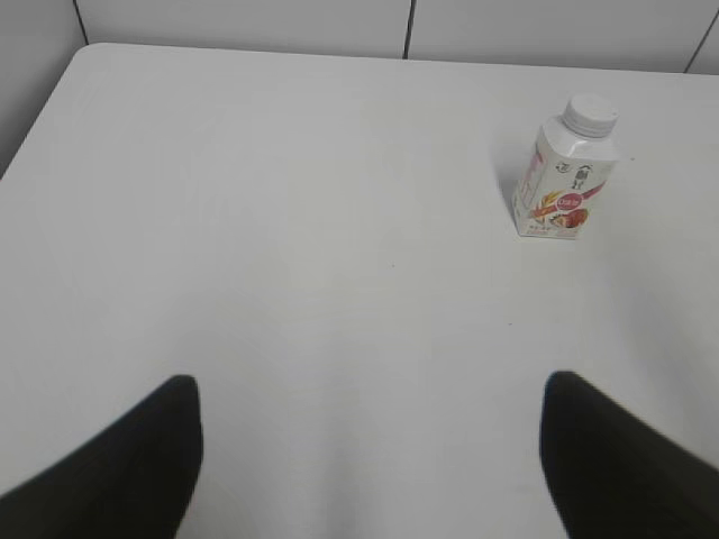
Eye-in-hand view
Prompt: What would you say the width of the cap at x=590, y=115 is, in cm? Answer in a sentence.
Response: To grasp the cap at x=590, y=115, the gripper must open about 3.9 cm.

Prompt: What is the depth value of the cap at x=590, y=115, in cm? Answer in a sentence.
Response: The camera sees the cap at x=590, y=115 at a depth of 43.2 cm.

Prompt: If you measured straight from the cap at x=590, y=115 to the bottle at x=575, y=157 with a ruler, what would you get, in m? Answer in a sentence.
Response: Taking depth into account, the cap at x=590, y=115 and the bottle at x=575, y=157 are 0.034 m apart.

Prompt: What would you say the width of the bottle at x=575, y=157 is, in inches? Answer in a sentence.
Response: A grasp on the bottle at x=575, y=157 requires a jaw opening of about 2.4 in.

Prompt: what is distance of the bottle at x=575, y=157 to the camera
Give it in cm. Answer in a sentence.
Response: The camera is separated from the bottle at x=575, y=157 by 44.1 cm.

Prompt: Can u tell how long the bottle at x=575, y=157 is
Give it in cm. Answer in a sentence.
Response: Tip to tip, the bottle at x=575, y=157 measures about 12.6 cm.

